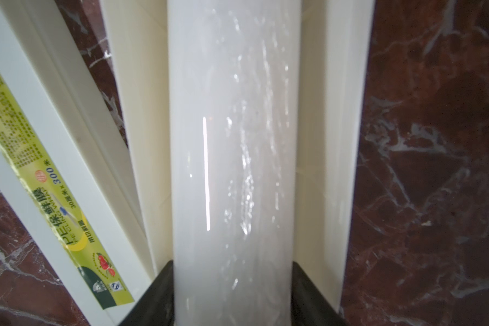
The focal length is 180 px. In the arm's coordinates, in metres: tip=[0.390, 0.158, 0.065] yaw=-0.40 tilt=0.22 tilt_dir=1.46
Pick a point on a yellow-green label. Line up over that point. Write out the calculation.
Yellow-green label: pixel (32, 158)
Spot straight below the gripper: (236, 212)
Offset right in the image ≈ -0.128 m
Offset up in the image ≈ 0.047 m
Image right, in the arm's axes = (cos(yaw), sin(yaw)) = (cos(-0.40), sin(-0.40)) = (0.921, -0.389)
Image up, in the arm's axes = (-sin(yaw), cos(yaw)) = (0.389, 0.921)
Move = offset right · image right + offset up · image up = -0.128 · (0.921, -0.389) + 0.047 · (0.389, 0.921) = (-0.100, 0.093) m
Target = tip + move = (0.390, 0.158) + (-0.100, 0.093) = (0.290, 0.251) m
Distance to move = √((-0.100)² + 0.093²) = 0.137 m
Lined up already (within 0.02 m)? 0.137 ≥ 0.02, so no
